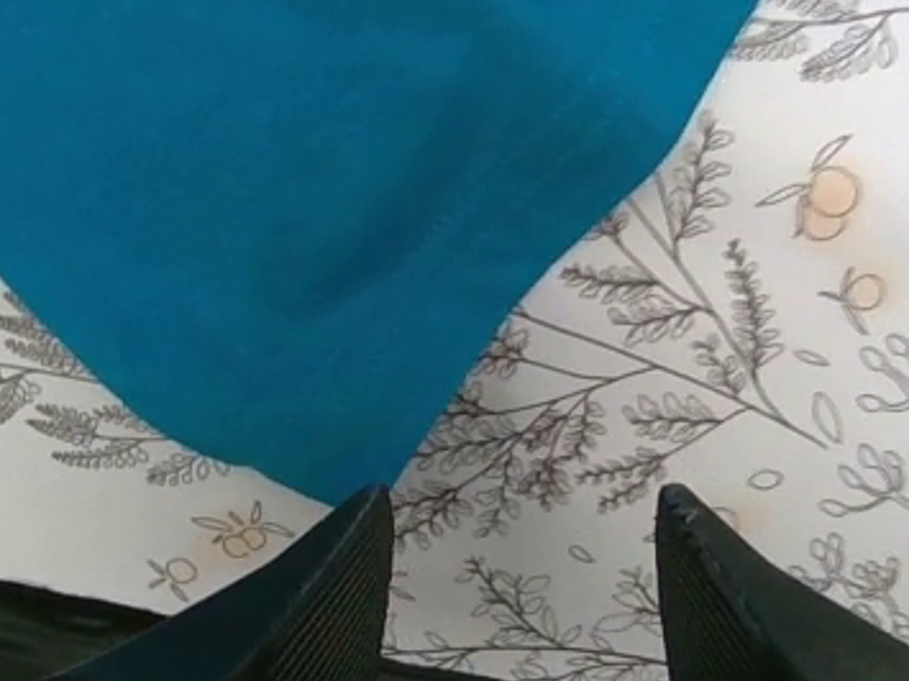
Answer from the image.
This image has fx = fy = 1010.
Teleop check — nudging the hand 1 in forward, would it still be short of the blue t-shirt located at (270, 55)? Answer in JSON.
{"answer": true}

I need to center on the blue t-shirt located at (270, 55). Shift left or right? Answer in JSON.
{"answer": "left"}

